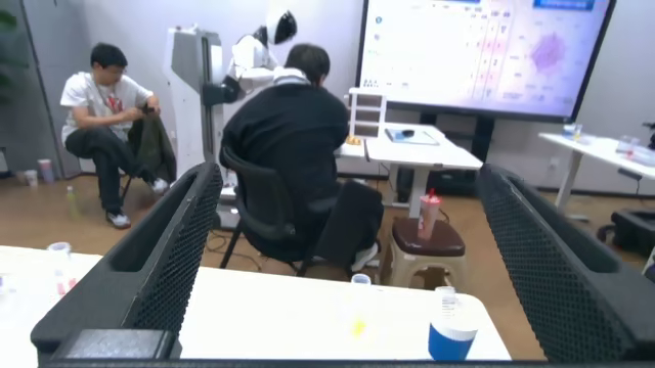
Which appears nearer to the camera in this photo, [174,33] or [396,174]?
[174,33]

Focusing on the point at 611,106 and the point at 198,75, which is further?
the point at 611,106

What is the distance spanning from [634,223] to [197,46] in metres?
3.074

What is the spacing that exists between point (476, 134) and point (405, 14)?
1248 mm

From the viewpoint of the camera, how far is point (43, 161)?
2.880 metres

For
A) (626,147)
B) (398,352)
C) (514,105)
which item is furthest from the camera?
(514,105)

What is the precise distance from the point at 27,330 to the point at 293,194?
0.783 meters

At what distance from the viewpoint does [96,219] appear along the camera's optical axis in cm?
240.8

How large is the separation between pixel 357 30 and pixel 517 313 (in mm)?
2477

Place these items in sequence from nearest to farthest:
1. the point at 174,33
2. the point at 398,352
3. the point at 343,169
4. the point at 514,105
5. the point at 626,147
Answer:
the point at 398,352
the point at 174,33
the point at 626,147
the point at 514,105
the point at 343,169

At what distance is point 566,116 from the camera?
2.848m

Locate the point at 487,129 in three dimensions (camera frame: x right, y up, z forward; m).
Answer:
(1.507, 0.541, 3.066)

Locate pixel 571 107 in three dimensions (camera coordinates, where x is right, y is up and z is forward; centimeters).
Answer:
(211.6, 68.5, 282.3)

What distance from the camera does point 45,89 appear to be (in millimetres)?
2787

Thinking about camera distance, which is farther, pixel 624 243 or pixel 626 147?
pixel 624 243

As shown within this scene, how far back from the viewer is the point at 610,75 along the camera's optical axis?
285.5 cm

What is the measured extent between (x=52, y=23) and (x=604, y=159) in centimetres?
426.7

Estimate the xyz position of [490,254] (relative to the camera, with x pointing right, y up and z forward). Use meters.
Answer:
(1.124, -0.451, 2.243)

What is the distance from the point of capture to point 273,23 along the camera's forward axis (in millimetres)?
1982

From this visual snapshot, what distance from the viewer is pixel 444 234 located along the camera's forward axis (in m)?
1.453

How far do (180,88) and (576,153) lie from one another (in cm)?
296.4

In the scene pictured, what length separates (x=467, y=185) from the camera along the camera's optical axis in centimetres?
323.1

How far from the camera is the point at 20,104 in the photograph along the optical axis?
9.182 feet
